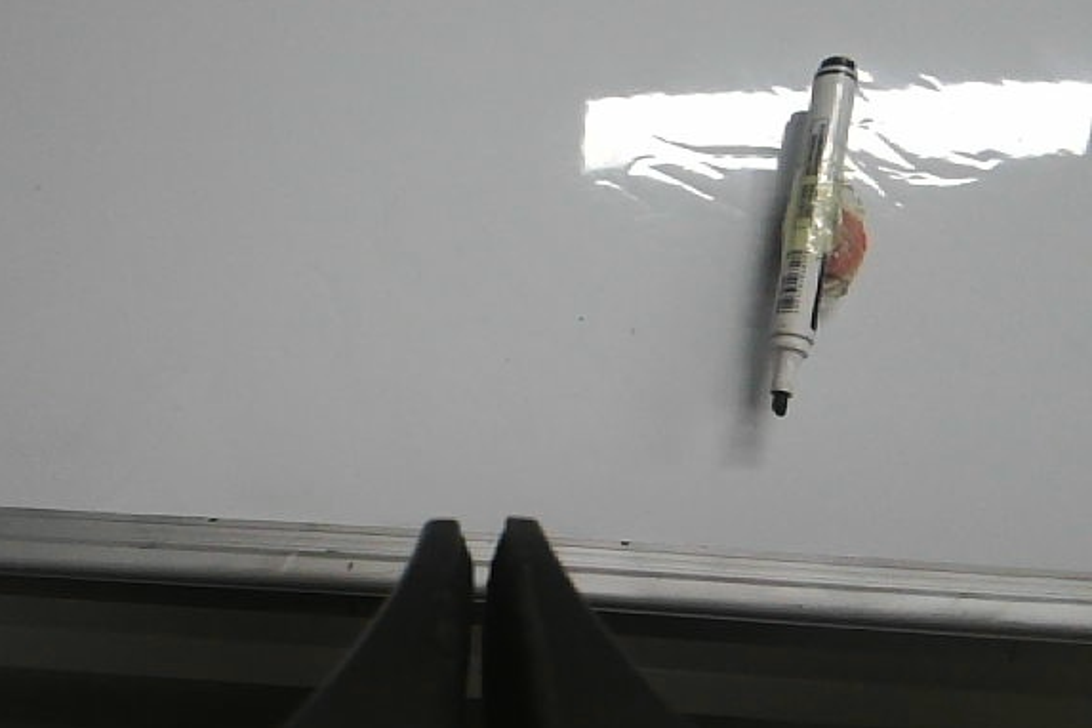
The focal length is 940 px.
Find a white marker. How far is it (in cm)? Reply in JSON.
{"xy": [810, 223], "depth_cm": 32.5}
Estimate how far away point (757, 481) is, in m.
0.322
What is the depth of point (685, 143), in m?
0.362
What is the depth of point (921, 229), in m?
0.350
